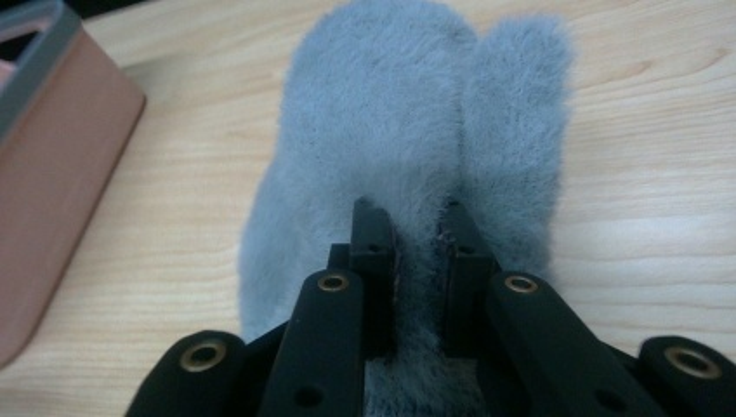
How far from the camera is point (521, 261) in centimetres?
10.9

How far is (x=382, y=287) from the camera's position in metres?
0.08

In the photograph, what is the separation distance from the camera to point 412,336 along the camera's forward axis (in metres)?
0.09

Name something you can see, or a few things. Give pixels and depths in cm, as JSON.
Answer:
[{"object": "grey mitten", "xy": [408, 122], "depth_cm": 11.1}]

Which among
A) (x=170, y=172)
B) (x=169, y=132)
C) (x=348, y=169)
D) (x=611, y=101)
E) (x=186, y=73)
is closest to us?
(x=348, y=169)

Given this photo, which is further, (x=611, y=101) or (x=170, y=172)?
(x=170, y=172)

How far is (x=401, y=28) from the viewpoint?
128mm

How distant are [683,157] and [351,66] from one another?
0.540 feet

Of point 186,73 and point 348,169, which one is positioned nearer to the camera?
point 348,169

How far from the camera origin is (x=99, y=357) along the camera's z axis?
0.22 meters

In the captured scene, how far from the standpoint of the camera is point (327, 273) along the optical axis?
0.249ft

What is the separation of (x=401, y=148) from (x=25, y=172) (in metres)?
0.27

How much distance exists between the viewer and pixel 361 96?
11.9 cm

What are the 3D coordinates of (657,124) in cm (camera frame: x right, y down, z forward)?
(14.6, -4.2, 18.9)

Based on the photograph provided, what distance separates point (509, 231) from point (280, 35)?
0.30m

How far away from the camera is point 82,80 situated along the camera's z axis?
283 millimetres

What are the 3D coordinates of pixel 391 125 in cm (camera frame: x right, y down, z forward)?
(0.7, -2.4, 11.3)
